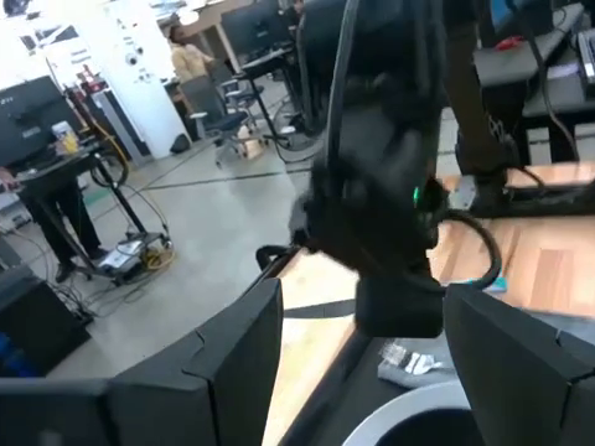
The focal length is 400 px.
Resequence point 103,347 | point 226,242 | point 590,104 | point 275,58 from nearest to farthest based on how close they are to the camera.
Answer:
point 590,104 → point 103,347 → point 226,242 → point 275,58

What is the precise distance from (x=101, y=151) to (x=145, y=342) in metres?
1.506

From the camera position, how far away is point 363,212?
21.4cm

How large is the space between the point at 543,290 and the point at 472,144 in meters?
0.234

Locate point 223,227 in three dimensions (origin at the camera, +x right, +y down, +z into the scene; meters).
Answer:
(-0.623, 0.038, 3.494)

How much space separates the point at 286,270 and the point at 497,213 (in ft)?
1.301

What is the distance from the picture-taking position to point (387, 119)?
220 mm

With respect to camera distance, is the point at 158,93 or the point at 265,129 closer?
the point at 265,129

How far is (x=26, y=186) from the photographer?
2918 mm

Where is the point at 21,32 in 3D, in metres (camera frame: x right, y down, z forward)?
(-3.140, -2.176, 4.810)

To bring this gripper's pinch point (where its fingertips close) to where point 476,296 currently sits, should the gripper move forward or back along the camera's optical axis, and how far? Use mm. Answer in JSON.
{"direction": "back", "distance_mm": 18}

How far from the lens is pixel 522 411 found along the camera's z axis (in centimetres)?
6.8

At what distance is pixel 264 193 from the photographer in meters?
3.800

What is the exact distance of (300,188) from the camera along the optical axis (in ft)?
11.775

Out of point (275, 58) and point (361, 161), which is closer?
point (361, 161)

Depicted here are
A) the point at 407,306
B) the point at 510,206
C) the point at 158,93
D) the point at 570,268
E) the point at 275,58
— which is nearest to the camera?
the point at 407,306

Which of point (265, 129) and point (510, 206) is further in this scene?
point (265, 129)

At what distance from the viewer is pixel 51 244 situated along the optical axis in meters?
3.374

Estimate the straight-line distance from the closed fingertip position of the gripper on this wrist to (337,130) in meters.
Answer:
0.112

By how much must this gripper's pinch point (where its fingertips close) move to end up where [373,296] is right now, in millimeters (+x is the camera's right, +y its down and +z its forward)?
(32, 29, 154)

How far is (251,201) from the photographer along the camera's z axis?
12.363ft

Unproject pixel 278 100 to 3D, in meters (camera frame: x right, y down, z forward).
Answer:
(-0.220, -1.459, 4.837)

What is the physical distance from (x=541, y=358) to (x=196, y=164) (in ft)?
18.528

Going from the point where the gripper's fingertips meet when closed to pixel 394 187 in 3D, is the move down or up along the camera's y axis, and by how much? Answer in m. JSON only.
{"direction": "up", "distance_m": 0.038}

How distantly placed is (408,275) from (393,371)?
10.34 inches

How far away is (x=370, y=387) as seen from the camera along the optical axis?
482 mm

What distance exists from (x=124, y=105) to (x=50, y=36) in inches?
42.00
